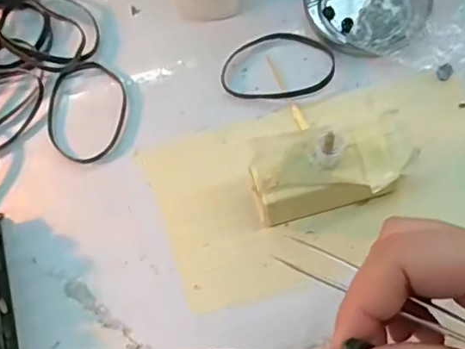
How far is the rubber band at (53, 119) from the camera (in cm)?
32.8
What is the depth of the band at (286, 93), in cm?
33.4
